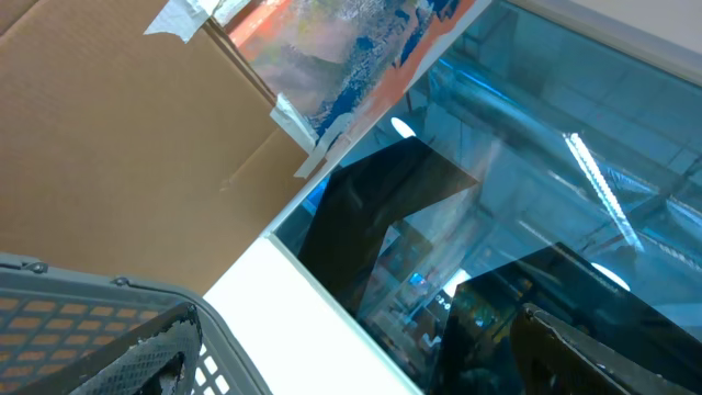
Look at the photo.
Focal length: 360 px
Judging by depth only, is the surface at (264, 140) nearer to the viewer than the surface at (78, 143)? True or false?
false

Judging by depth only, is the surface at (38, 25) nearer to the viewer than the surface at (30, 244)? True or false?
true

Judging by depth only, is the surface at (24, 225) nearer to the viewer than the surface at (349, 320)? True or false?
true

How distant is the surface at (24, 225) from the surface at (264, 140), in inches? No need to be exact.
15

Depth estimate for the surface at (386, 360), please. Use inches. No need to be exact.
29

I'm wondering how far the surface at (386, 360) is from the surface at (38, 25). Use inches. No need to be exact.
29

